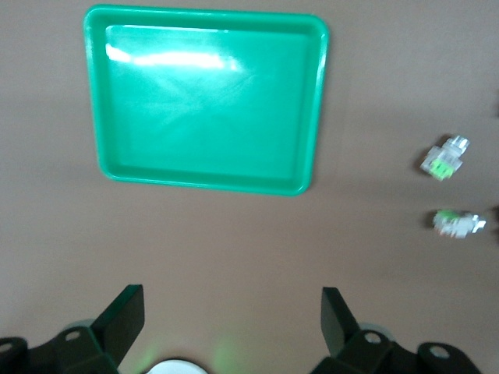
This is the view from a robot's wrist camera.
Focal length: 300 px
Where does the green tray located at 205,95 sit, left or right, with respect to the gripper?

left

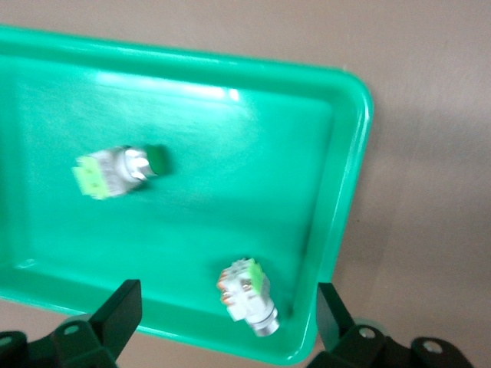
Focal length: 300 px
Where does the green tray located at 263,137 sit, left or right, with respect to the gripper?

right

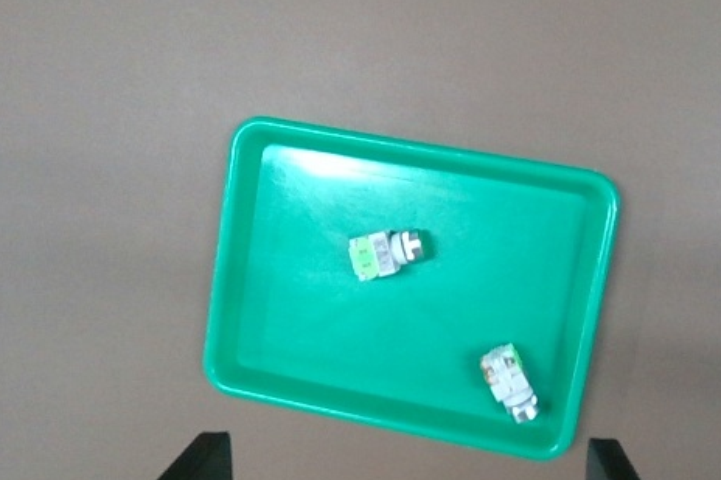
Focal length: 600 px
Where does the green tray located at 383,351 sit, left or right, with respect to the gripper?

left

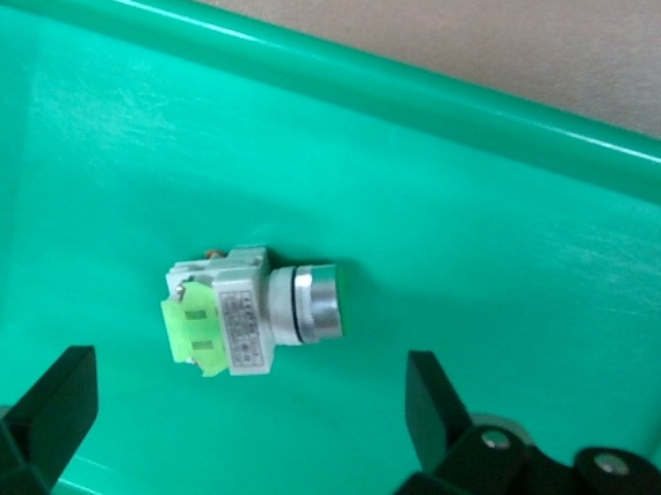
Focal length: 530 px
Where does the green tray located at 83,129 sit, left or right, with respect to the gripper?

left

